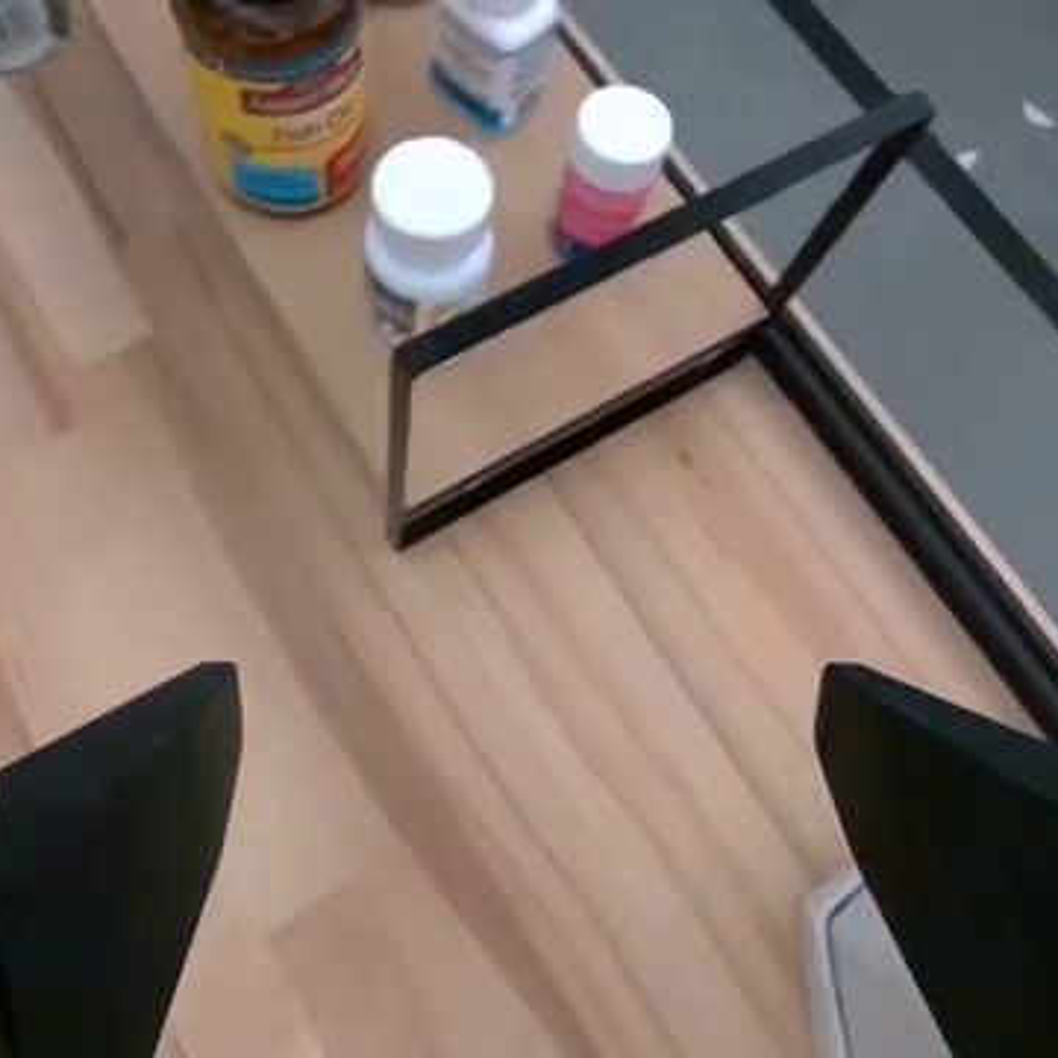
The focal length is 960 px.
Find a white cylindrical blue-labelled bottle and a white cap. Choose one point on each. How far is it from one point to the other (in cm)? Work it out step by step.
White cylindrical blue-labelled bottle: pixel (501, 54), depth ≈ 41.5 cm
White cap: pixel (436, 189), depth ≈ 34.0 cm
Offset across the image ≈ 9.1 cm
Depth offset = 41.5 - 34.0 = 7.5 cm
Total distance = sqrt(offset across the image^2 + depth offset^2) = sqrt(9.1^2 + 7.5^2) = 11.8 cm
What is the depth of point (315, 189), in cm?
42.2
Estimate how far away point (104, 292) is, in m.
0.47
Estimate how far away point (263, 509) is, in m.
0.44
